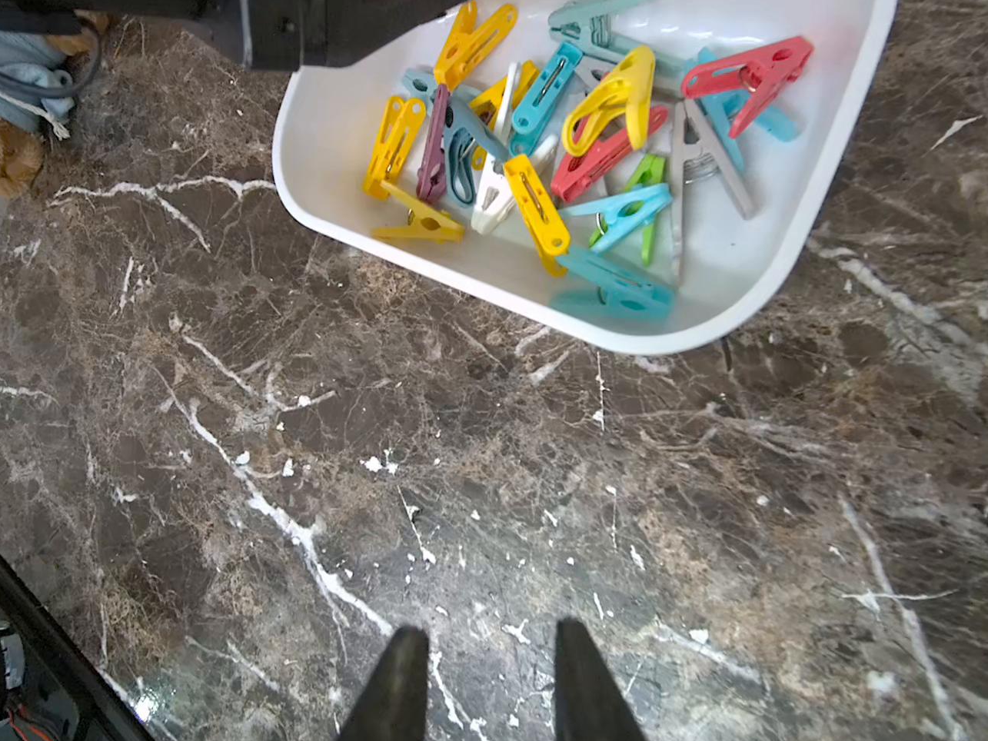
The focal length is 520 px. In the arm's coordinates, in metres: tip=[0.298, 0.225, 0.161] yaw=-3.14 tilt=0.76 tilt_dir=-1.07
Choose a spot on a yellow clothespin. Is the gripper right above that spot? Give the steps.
Yellow clothespin: pixel (405, 113)
Where the gripper would land: (629, 543)
Offset right in the image ≈ -0.108 m
Offset up in the image ≈ 0.210 m
Image right, in the arm's axes = (cos(yaw), sin(yaw)) = (cos(-3.14), sin(-3.14)) = (-1.000, -0.002)
Image up, in the arm's axes = (-sin(yaw), cos(yaw)) = (0.002, -1.000)
Move = offset right × image right + offset up × image up = -0.108 × (-1.000, -0.002) + 0.210 × (0.002, -1.000) = (0.108, -0.210) m
New position = tip + move = (0.298, 0.225) + (0.108, -0.210) = (0.406, 0.015) m
Distance to move = √(0.108² + (-0.210)²) = 0.236 m
Lined up (within 0.02 m)? 0.236 ≥ 0.02, so no
